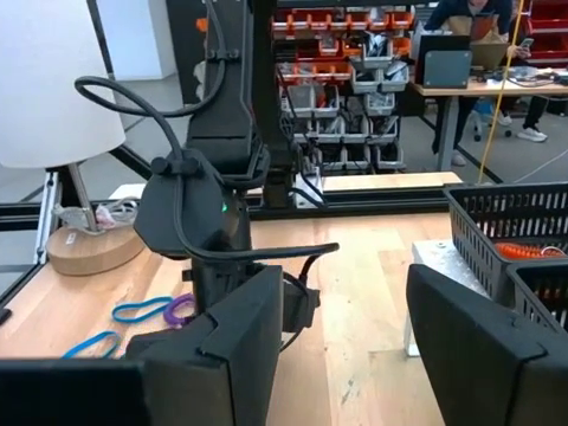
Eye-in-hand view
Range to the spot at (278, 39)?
211.7cm

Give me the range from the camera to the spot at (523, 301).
21.3cm

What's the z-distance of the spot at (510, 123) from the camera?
345.7cm

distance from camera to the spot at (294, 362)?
41.0cm

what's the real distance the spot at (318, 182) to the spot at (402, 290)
31.9cm

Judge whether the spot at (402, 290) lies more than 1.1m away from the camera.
nope

